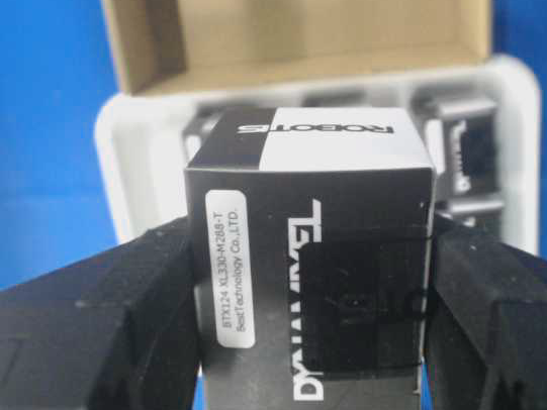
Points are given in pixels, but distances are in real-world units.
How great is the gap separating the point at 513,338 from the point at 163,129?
1.338ft

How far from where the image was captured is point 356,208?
11.9 cm

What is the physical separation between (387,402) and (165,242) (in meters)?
0.057

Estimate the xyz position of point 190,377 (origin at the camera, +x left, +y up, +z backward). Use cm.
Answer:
(1.7, -3.5, -13.5)

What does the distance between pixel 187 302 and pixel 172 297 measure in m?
0.013

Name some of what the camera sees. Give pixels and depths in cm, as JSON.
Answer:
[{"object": "box", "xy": [311, 265], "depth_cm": 12.4}]

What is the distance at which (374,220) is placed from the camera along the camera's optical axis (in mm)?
120

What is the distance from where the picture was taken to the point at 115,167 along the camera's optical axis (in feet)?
1.479

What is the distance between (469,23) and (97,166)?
0.278 meters

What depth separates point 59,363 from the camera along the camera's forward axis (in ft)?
0.266

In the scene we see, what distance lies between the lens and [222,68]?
0.457m

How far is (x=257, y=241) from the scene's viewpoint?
0.123m

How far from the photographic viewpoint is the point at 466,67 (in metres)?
0.386

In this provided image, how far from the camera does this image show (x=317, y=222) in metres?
0.120

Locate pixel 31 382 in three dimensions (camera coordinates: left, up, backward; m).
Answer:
(0.029, -0.022, -0.080)

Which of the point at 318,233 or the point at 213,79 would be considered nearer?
the point at 318,233

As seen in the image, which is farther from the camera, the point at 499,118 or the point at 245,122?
the point at 499,118

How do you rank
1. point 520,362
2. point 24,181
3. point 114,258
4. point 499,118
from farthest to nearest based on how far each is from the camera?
point 24,181 → point 499,118 → point 114,258 → point 520,362
